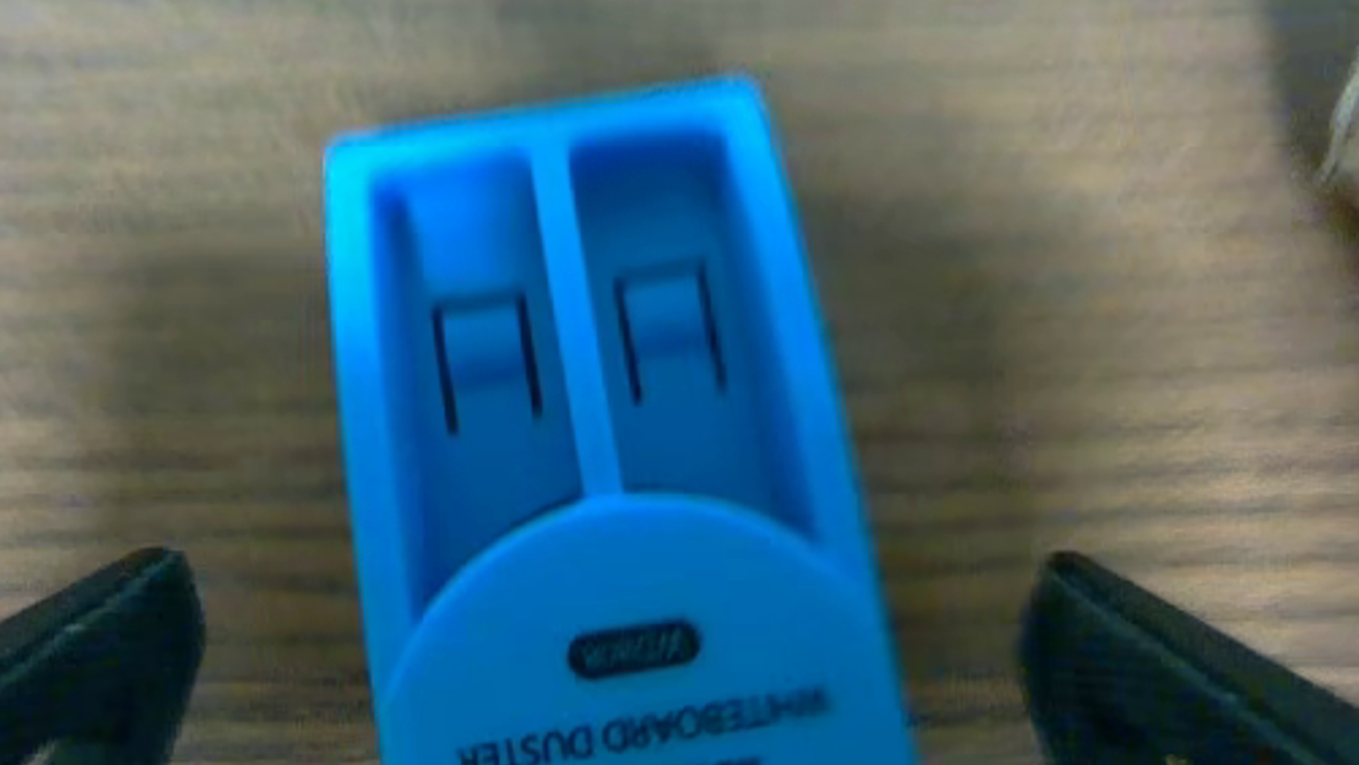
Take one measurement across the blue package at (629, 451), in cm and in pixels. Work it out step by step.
True size ≈ 5.1 cm
Edge pixels: (352, 492), (843, 421)
Apparent size = √((843 - 352)² + (492 - 421)²) = 496 px
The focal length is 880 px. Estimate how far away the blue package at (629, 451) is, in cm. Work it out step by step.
Depth = focal length · true size / apparent size = 880 · 5.1 / 496 = 9.0 cm
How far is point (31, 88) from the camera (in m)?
0.12
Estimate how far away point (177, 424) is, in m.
0.12
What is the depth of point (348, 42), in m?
0.13
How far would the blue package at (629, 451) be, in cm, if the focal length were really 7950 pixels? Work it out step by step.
Depth = focal length · true size / apparent size = 7950 · 5.1 / 496 = 81.7 cm
